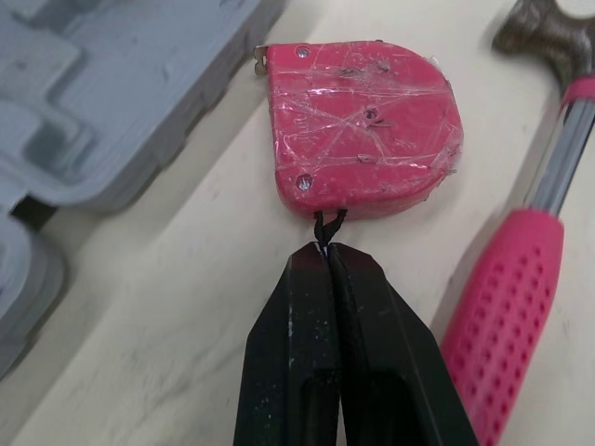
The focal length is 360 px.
Does the pink tape measure near (366, 120) measure wider than 2.4 centimetres across?
Options: No | Yes
Yes
What is the distance between the camera and the black strap near (325, 232)?
Options: 39.5 centimetres | 20.2 centimetres | 10.3 centimetres
10.3 centimetres
If I'm looking through this camera, how far away is the pink tape measure near (366, 120)?
Options: 5.0 centimetres | 21.6 centimetres | 10.4 centimetres
10.4 centimetres
